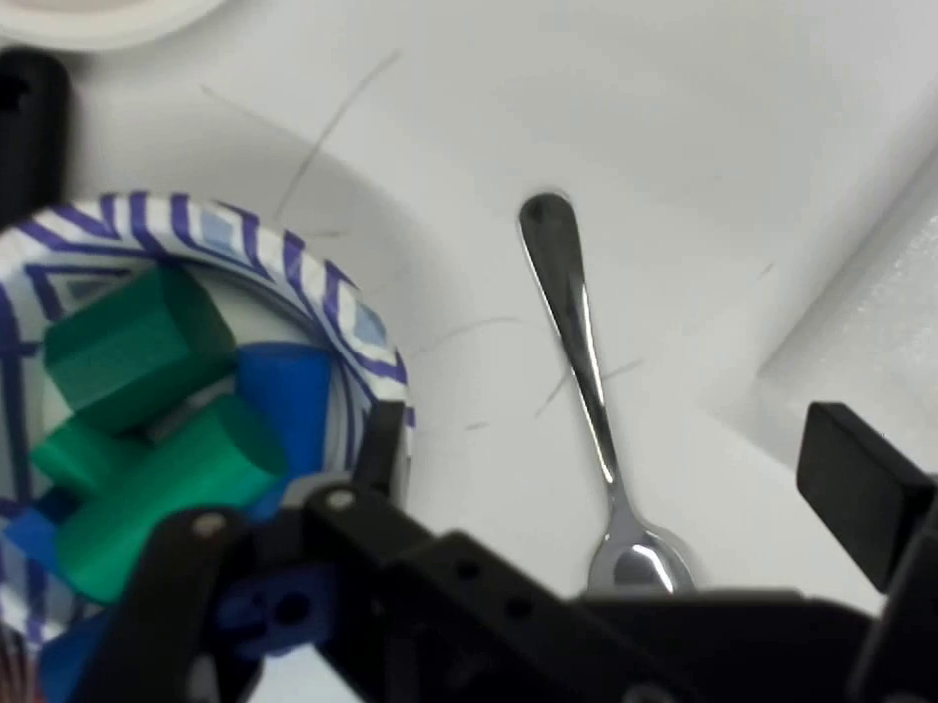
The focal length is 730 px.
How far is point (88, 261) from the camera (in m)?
0.220
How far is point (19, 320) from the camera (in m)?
0.226
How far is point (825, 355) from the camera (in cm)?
22.8
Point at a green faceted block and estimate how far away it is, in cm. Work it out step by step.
Position in the image: (141, 347)
Endpoints: (63, 394), (214, 307)
Size in the image = √((214 − 63)² + (394 − 307)²) = 174 px
Physical size ≈ 5.1 cm
Distance from the camera = focal length × physical size / size in the image = 730 × 5.1 / 174 = 21.4 cm
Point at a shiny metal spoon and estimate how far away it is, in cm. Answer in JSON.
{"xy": [638, 561], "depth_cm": 26.1}
